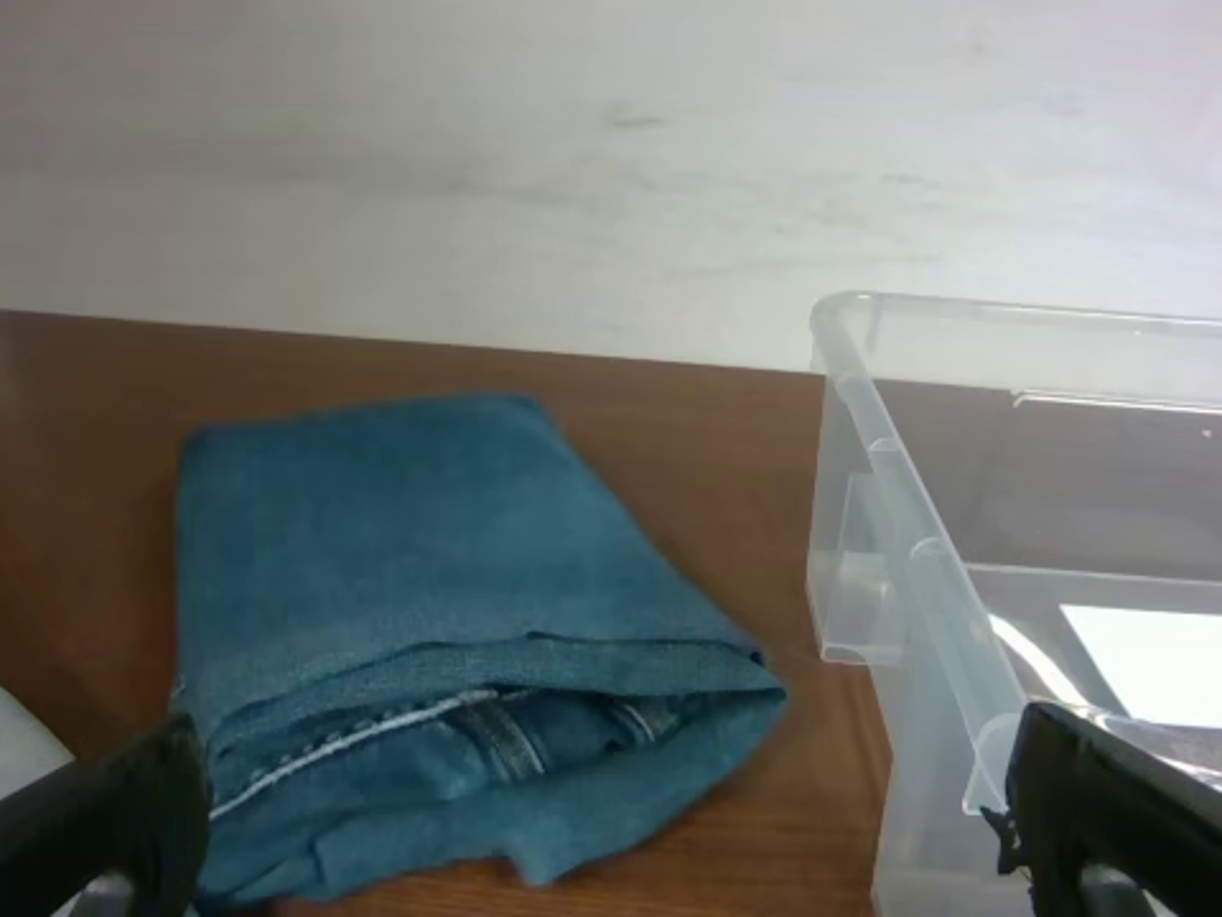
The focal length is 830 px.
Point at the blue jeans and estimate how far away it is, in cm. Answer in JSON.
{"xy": [474, 691], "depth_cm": 26.4}
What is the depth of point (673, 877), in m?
0.268
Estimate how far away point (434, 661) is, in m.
0.261
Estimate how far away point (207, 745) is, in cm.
23.8
